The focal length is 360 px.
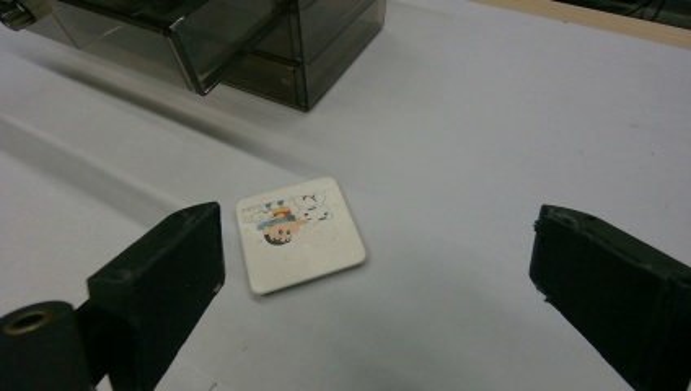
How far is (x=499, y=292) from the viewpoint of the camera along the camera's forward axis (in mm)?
168

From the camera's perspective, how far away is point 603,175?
0.212m

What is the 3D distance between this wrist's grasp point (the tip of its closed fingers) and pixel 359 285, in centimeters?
6.8

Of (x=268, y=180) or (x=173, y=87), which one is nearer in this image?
(x=268, y=180)

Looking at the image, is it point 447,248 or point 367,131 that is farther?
point 367,131

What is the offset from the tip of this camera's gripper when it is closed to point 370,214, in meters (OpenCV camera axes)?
(0.005, 0.004, 0.082)

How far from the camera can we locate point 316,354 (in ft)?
0.496

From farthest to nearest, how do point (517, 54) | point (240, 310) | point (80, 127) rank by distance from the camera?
point (517, 54) > point (80, 127) > point (240, 310)

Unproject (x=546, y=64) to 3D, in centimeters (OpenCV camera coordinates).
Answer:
(16.1, -10.4, 28.1)

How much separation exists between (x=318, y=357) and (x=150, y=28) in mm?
146

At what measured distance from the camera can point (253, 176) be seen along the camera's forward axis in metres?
0.210

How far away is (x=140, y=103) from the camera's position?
252 millimetres

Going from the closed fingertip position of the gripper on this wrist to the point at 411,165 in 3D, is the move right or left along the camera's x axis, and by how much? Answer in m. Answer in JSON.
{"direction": "right", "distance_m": 0.032}

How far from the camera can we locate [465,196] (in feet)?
0.662

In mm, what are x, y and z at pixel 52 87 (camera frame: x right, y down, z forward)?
(-219, -81, 264)

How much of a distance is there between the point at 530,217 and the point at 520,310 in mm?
55

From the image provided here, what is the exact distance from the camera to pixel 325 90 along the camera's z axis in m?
0.253

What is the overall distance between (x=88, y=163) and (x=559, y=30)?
383mm

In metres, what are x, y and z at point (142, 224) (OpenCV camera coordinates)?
(-0.109, 0.016, 0.190)

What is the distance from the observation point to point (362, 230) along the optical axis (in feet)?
0.617

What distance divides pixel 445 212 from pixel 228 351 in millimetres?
128

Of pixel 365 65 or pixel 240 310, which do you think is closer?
pixel 240 310

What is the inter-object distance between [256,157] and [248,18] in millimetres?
82

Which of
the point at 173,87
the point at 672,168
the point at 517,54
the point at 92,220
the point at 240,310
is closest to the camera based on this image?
the point at 240,310

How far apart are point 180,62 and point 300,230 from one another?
3.69 inches

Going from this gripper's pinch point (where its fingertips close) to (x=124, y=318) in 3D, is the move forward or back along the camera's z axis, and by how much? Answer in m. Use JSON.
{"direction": "back", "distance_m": 0.053}

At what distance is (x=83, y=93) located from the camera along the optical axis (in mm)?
260
